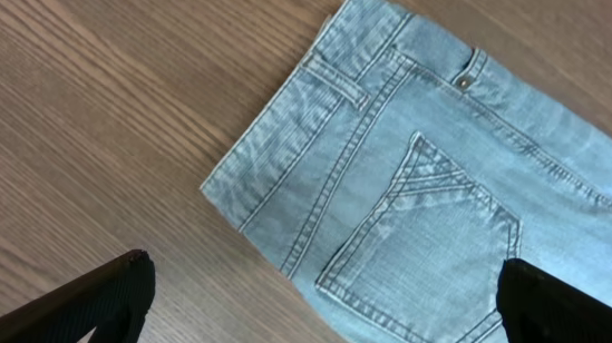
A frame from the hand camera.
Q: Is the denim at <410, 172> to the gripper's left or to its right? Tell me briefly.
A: The denim at <410, 172> is positioned to the gripper's right.
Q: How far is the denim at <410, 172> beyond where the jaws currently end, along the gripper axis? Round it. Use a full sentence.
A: Along the gripper's pointing direction, the denim at <410, 172> lies ahead of the fingertips by 7 inches.
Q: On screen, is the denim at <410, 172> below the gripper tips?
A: No.
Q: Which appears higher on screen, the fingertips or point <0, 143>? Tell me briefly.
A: In the frame, point <0, 143> appears higher than the fingertips.
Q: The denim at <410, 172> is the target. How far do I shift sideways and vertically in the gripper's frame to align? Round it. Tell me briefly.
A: Move 3 inches to the right and 3 inches down.
